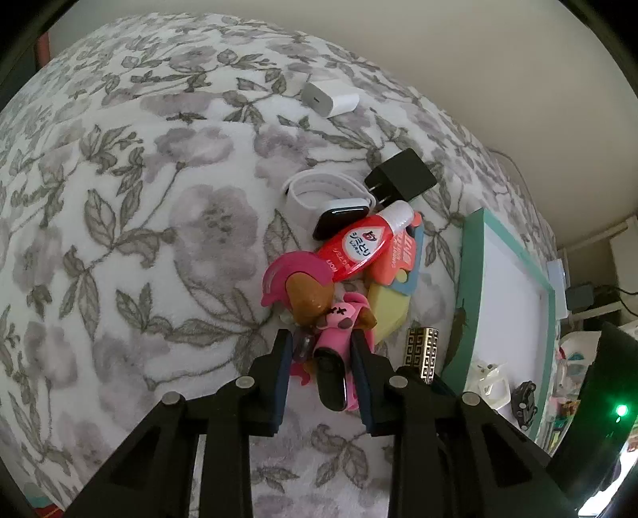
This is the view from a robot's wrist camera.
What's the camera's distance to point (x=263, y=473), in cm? 11.5 cm.
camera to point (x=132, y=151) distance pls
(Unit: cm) 13.5 cm.
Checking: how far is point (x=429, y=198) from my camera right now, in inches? 8.6 in.
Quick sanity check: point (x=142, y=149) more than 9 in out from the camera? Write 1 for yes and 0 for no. 0
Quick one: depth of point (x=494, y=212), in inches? 10.4 in.
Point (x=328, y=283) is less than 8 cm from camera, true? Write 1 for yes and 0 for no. 0
